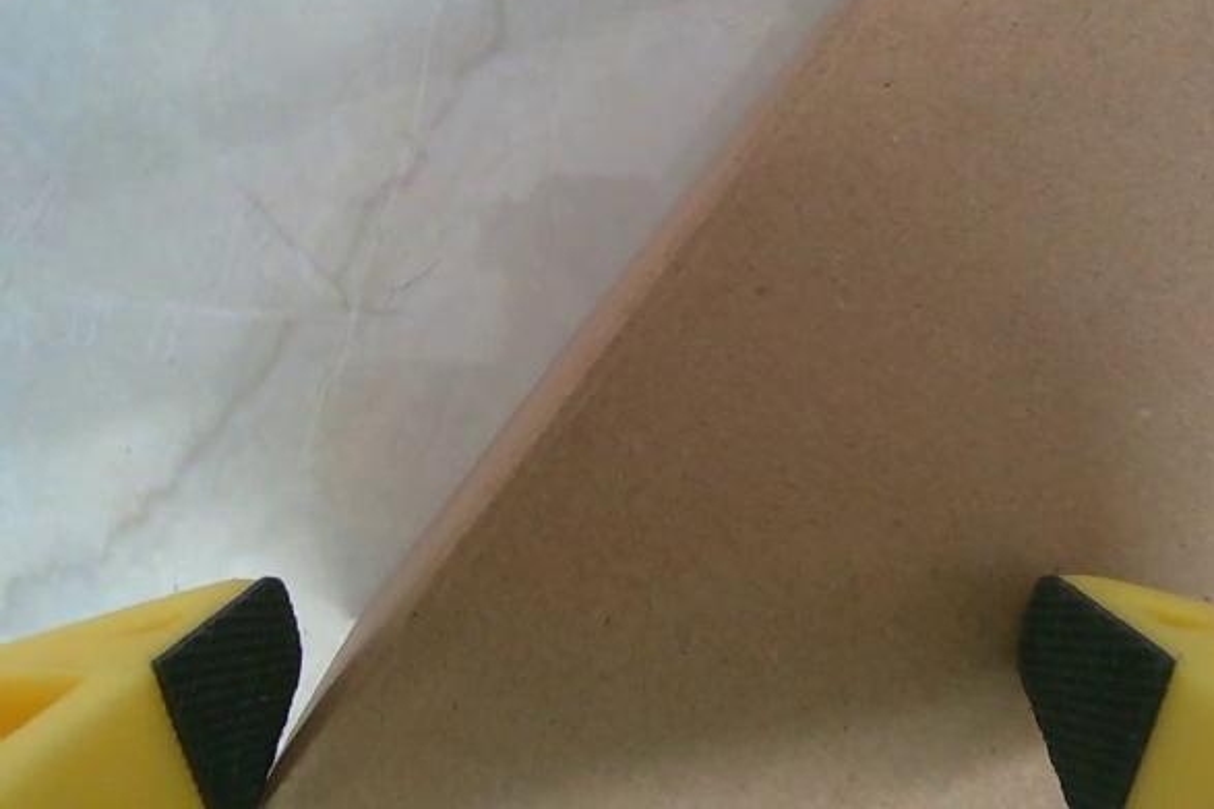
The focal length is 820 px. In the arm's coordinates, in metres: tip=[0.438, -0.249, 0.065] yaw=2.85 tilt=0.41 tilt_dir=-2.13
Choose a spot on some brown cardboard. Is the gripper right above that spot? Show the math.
Brown cardboard: pixel (977, 332)
Going straight down, the gripper lands at: (657, 622)
Error right in the image ≈ 0.034 m
Error up in the image ≈ 0.033 m
Image right, in the arm's axes = (cos(yaw), sin(yaw)) = (cos(2.85), sin(2.85)) = (-0.958, 0.287)
Image up, in the arm's axes = (-sin(yaw), cos(yaw)) = (-0.287, -0.958)
Move = error right * image right + error up * image up = 0.034 * (-0.958, 0.287) + 0.033 * (-0.287, -0.958) = (-0.042, -0.022) m
Goal = tip + move = (0.438, -0.249) + (-0.042, -0.022) = (0.396, -0.271) m
Length of the move = sqrt((-0.042)^2 + (-0.022)^2) = 0.047 m
Lined up (within 0.02 m)? 0.047 >= 0.02, so no
